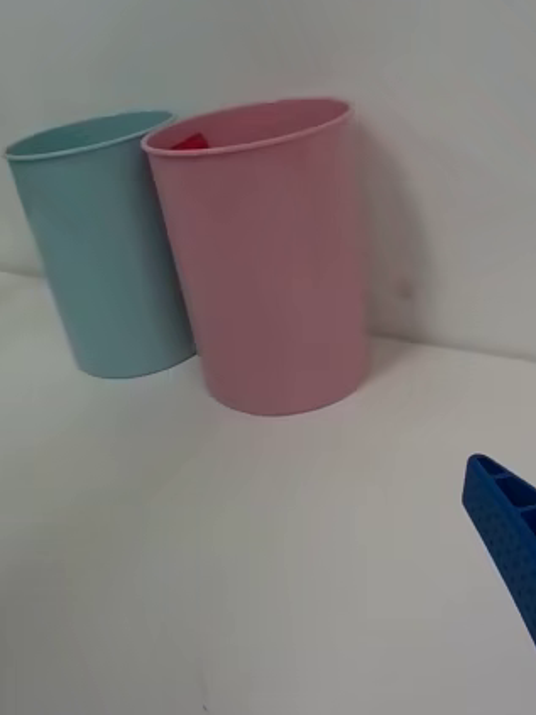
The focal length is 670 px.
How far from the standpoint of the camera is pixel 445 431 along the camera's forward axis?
504 mm

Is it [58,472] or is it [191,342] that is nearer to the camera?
[58,472]

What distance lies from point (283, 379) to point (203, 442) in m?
0.080

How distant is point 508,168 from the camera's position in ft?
1.636

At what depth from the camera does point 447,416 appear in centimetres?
51.8

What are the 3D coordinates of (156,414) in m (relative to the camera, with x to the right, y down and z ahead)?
(-0.097, 0.049, 0.578)

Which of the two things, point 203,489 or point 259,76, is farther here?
point 259,76

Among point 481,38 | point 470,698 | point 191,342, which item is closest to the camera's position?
point 470,698

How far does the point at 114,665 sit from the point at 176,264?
0.304 meters

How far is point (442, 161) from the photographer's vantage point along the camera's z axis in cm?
52.4

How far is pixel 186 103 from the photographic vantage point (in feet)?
2.038

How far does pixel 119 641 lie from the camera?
38.3cm

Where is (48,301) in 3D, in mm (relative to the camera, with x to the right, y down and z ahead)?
(-282, -71, 834)

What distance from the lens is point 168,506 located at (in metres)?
0.474

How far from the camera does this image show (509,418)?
1.663ft

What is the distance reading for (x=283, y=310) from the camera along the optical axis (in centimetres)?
50.0

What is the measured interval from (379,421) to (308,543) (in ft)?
0.437

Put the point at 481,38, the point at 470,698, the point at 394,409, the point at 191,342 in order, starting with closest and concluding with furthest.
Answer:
the point at 470,698
the point at 481,38
the point at 394,409
the point at 191,342

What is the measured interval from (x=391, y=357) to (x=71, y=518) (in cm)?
30.5

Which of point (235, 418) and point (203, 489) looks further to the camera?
point (235, 418)

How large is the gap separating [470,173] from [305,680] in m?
0.374

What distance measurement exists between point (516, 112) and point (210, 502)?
35.3 centimetres

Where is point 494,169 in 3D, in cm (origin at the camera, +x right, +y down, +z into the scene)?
(17.1, -14.3, 50.5)
